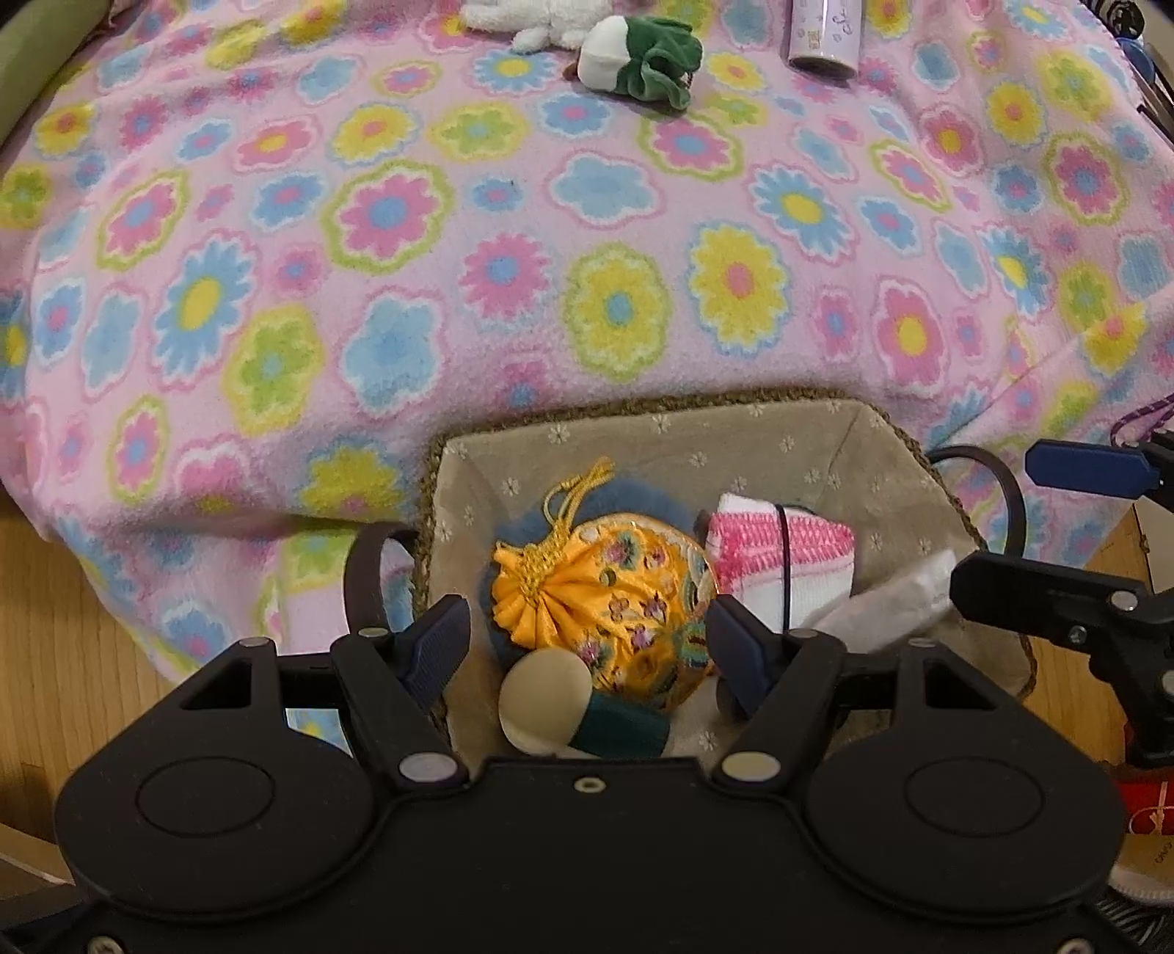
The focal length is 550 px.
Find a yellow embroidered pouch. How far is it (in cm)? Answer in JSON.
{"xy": [618, 588], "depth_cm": 19.2}
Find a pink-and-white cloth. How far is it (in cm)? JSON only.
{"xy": [778, 549], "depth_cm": 23.1}
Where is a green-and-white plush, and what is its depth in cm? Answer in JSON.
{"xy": [638, 54], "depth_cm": 26.5}
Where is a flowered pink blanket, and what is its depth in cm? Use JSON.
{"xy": [514, 256], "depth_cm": 23.0}
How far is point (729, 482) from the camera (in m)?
0.27
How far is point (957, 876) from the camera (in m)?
0.04
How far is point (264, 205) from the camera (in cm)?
23.0
